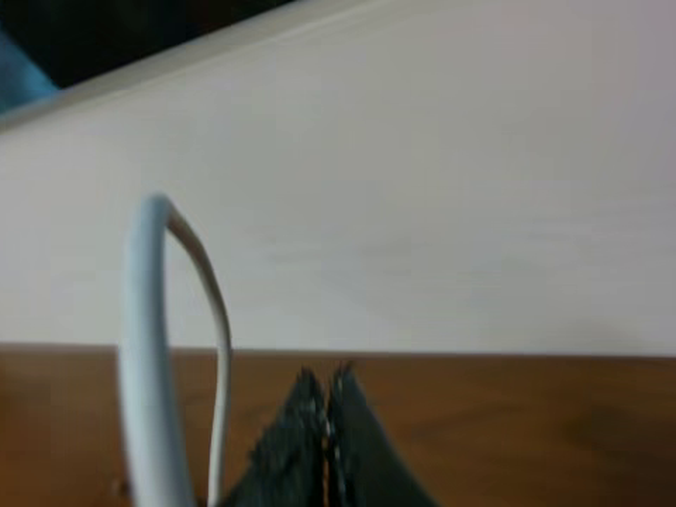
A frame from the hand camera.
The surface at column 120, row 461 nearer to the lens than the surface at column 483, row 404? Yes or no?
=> No
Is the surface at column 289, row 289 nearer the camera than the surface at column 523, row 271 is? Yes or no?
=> No
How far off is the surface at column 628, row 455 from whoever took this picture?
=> 0.37 metres
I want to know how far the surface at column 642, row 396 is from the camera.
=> 0.40 metres
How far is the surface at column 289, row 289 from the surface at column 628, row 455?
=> 0.35 metres
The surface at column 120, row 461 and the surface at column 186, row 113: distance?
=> 0.41 metres
